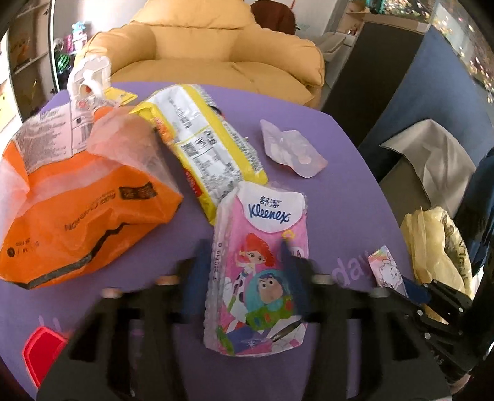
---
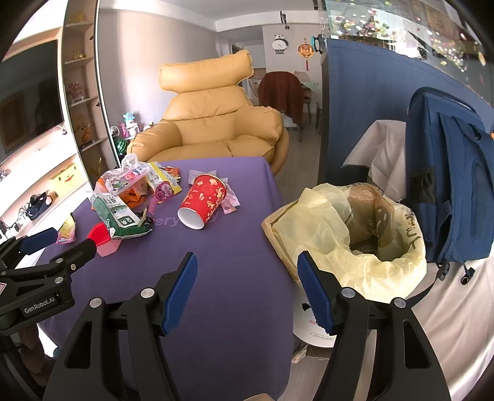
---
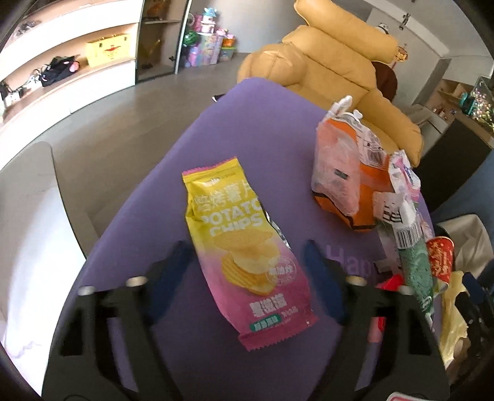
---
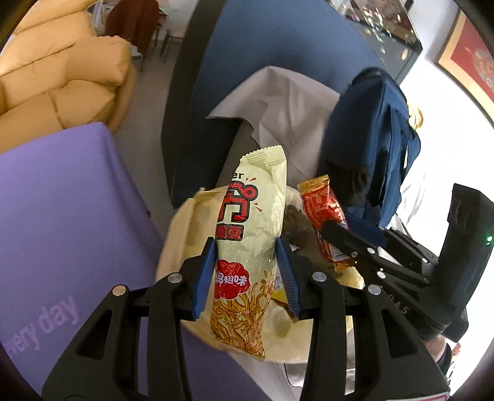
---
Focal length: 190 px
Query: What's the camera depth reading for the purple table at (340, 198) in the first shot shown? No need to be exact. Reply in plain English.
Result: The distance from the camera to the purple table at (340, 198) in the first shot shown is 0.20 meters.
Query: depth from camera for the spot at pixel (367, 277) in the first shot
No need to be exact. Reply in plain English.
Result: The range from the camera to the spot at pixel (367, 277) in the first shot is 0.15 meters.
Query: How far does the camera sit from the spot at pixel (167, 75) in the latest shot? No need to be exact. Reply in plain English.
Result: The spot at pixel (167, 75) in the latest shot lies at roughly 1.68 meters from the camera.
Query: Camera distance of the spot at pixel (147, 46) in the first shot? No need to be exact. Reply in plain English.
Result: The z-distance from the camera to the spot at pixel (147, 46) in the first shot is 0.42 meters.
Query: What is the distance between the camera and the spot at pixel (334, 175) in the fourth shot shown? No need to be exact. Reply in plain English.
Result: Looking through the camera, the spot at pixel (334, 175) in the fourth shot shown is about 0.30 meters away.
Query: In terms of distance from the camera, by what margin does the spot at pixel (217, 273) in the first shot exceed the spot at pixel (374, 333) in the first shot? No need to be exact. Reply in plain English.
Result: The distance from the camera to the spot at pixel (217, 273) in the first shot minus the distance to the spot at pixel (374, 333) in the first shot comes out to 0.06 meters.
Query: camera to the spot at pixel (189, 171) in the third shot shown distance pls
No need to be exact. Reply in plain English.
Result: The estimated depth of the spot at pixel (189, 171) in the third shot shown from the camera is 0.14 meters.
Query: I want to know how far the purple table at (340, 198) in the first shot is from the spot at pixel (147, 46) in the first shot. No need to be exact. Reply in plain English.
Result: distance from the purple table at (340, 198) in the first shot to the spot at pixel (147, 46) in the first shot is roughly 0.70 meters
